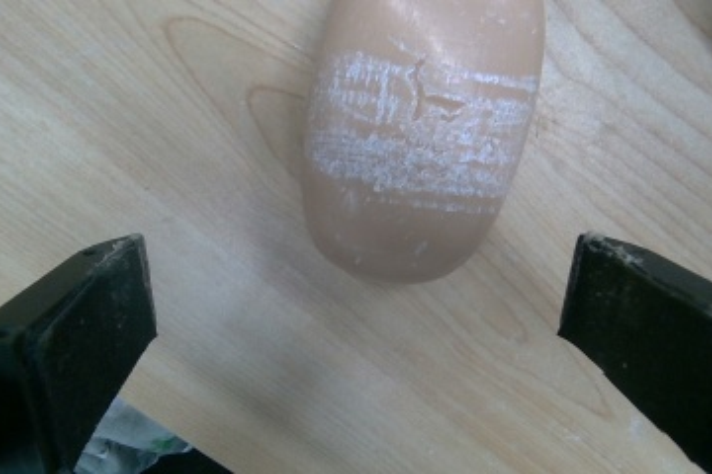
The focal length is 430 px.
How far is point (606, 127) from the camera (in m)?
0.127
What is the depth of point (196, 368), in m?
0.164
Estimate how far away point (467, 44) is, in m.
0.098
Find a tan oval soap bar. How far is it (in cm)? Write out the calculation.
Location: (426, 89)
Endpoints: (306, 123), (523, 147)
Span in pixels = sqrt((523 - 306)^2 + (147 - 123)^2) = 218 px
Real span: about 5.5 cm
Depth = focal length * real span / span in pixels = 430 * 5.5 / 218 = 10.8 cm
